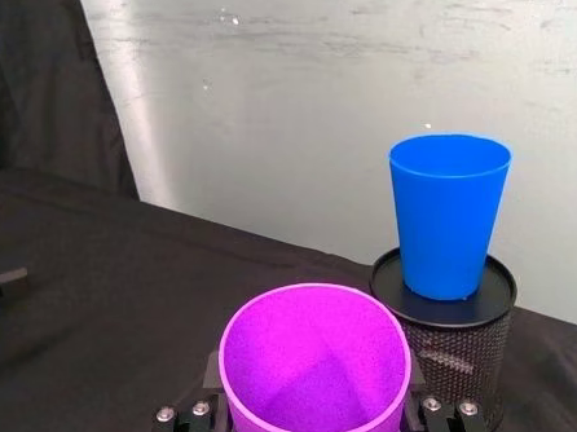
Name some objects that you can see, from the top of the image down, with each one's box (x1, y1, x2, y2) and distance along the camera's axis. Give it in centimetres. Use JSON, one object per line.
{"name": "blue plastic cup", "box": [389, 135, 511, 300], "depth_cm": 25.1}
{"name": "black mesh container", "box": [370, 248, 516, 431], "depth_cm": 27.4}

